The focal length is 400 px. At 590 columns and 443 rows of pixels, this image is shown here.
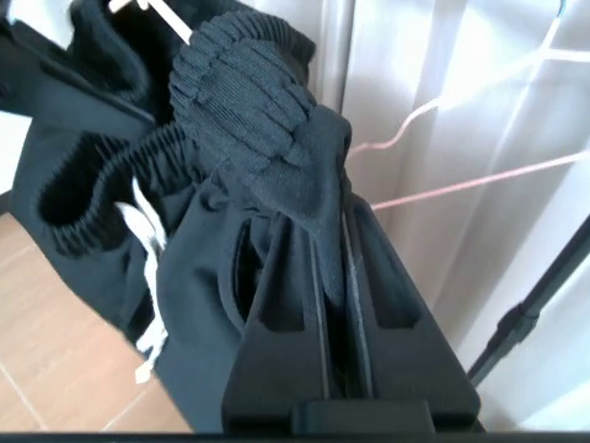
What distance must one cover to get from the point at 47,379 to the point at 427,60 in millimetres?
1412

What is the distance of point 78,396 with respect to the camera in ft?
4.008

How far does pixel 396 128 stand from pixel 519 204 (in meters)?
0.285

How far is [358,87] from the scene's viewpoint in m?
0.789

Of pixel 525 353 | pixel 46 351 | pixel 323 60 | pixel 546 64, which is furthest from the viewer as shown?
pixel 46 351

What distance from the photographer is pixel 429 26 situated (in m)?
0.666

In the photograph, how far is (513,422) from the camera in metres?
1.071

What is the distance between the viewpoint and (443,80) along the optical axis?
26.36 inches

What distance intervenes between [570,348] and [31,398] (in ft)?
4.861

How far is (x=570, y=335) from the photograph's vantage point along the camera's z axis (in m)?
0.831

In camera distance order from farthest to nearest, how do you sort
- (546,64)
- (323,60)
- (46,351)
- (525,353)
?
1. (46,351)
2. (525,353)
3. (323,60)
4. (546,64)

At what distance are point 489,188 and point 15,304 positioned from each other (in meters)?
1.606

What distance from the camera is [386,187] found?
958 millimetres

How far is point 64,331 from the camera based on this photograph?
1.377 meters

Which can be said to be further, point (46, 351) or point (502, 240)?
point (46, 351)

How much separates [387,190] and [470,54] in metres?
0.390

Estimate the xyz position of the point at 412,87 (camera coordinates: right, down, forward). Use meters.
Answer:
(0.227, -0.259, 0.768)

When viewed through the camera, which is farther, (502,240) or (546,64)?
(502,240)

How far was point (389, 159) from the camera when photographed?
2.968 ft

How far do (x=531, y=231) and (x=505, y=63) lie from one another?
301 millimetres

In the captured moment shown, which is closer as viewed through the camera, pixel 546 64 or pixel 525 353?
pixel 546 64

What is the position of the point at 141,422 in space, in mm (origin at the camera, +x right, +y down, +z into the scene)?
(-464, 609, 1183)

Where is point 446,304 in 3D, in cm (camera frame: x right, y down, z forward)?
(40.6, 22.3, 106.0)
